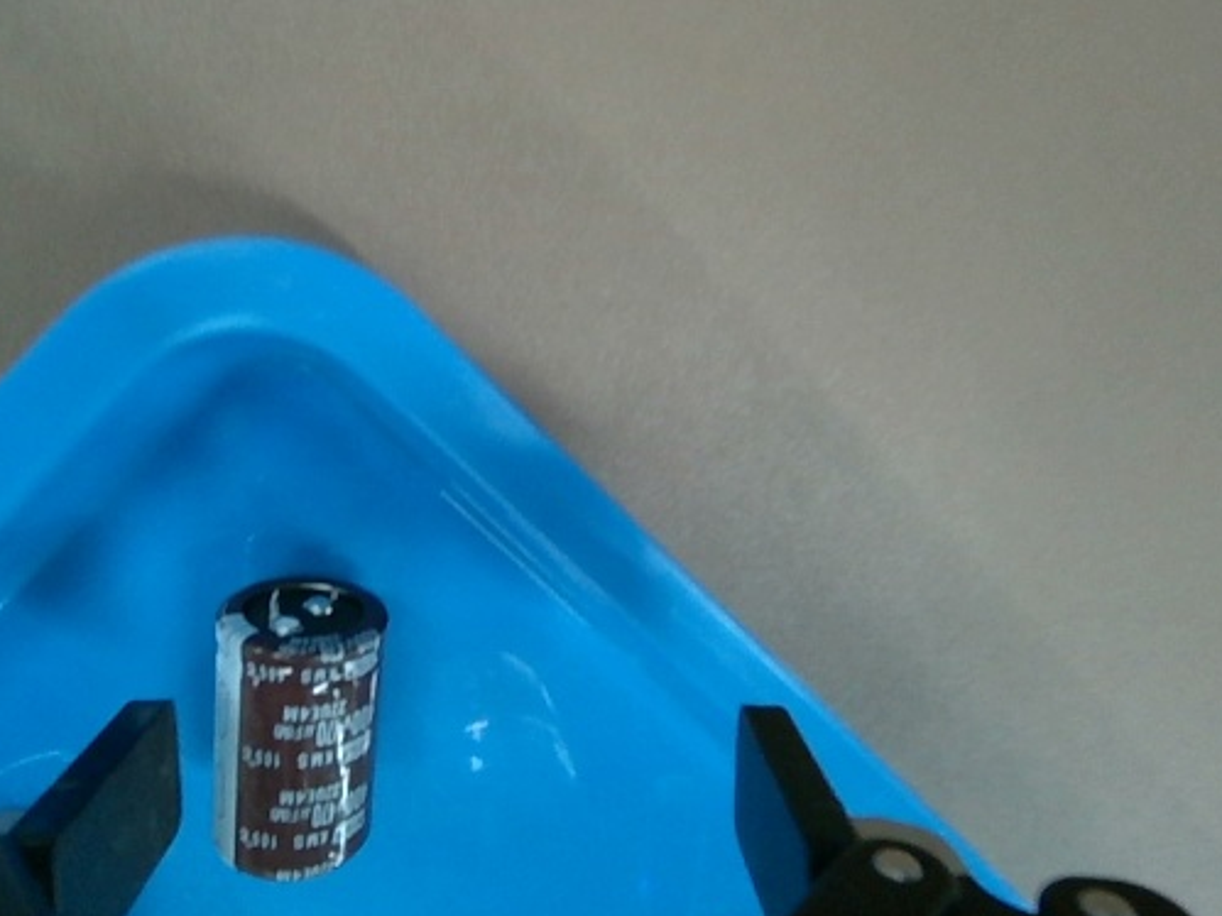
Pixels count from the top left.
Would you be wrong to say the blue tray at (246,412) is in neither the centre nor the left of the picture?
yes

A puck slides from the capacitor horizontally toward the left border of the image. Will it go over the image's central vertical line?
no

